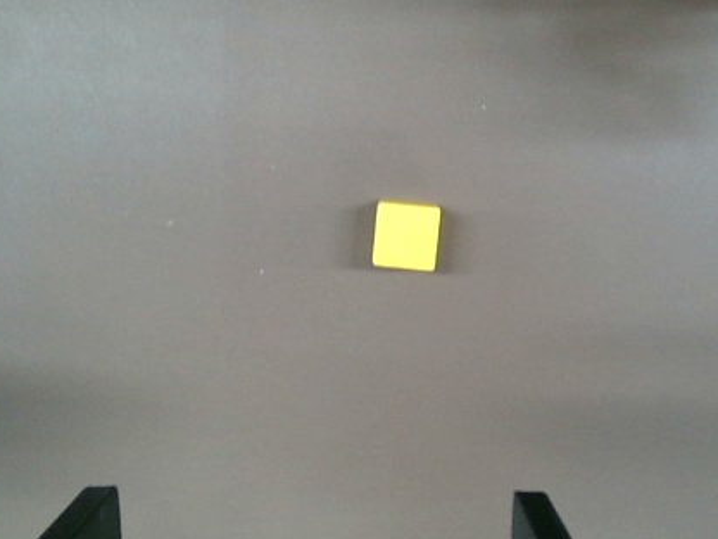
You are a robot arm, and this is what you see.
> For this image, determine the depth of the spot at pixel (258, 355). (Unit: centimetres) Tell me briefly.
From the lens, the spot at pixel (258, 355) is about 60 centimetres away.
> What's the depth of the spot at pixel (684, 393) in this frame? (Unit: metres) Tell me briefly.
From the lens, the spot at pixel (684, 393) is about 0.58 metres away.
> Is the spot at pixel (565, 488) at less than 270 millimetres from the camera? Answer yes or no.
No.
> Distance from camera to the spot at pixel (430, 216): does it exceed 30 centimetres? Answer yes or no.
Yes.
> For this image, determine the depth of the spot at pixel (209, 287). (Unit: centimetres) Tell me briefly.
The distance from the camera to the spot at pixel (209, 287) is 59 centimetres.
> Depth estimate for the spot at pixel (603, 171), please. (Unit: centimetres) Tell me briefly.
The estimated depth of the spot at pixel (603, 171) from the camera is 55 centimetres.
